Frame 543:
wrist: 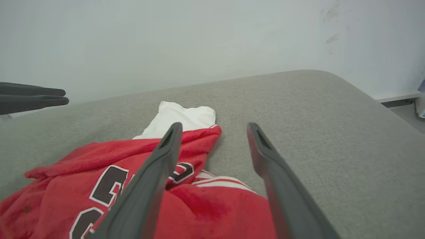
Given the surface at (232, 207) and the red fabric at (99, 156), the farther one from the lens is the red fabric at (99, 156).
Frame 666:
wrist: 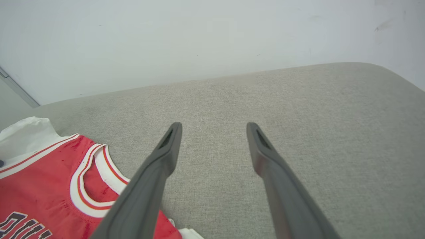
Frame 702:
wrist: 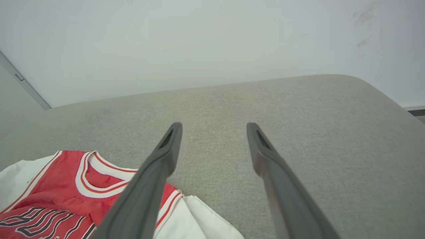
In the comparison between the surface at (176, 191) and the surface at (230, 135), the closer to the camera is the surface at (176, 191).
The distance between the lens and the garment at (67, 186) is 0.265 metres.
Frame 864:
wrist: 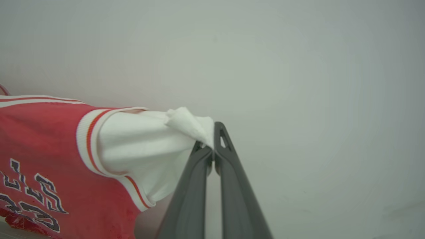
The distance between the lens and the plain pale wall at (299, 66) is 0.213 metres.
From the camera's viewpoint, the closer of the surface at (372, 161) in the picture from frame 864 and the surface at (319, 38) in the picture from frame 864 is the surface at (319, 38) in the picture from frame 864.
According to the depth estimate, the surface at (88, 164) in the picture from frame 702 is 0.300 metres from the camera.
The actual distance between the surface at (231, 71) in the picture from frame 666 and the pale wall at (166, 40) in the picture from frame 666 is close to 0.238 metres.
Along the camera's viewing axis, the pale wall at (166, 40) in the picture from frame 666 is 0.515 metres out.
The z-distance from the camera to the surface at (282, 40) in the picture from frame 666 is 0.493 metres.
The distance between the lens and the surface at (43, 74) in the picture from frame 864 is 0.232 metres.
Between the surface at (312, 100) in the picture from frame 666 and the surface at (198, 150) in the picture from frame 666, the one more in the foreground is the surface at (198, 150) in the picture from frame 666.
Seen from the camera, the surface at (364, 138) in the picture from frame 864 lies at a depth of 0.249 metres.
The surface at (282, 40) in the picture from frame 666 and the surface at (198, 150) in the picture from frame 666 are 0.451 metres apart.
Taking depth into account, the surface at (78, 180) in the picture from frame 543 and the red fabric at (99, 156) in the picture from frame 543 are 0.039 metres apart.
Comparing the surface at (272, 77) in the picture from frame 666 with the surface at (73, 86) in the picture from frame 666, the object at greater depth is the surface at (73, 86) in the picture from frame 666.
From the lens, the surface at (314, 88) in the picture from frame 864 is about 0.223 metres away.
